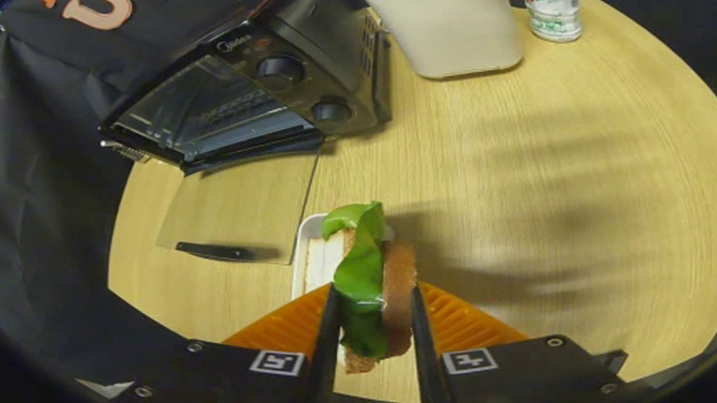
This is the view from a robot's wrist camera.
Give a pixel on a black toaster oven, and its distance along the optical axis in cm. column 255, row 82, 22.5 centimetres
Where in the image do you see the round wooden table, and how far from the camera (in cm)? column 564, row 208, 21.4 centimetres
Report the depth value at pixel column 545, row 21. Approx. 23.0 centimetres
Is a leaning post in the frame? No
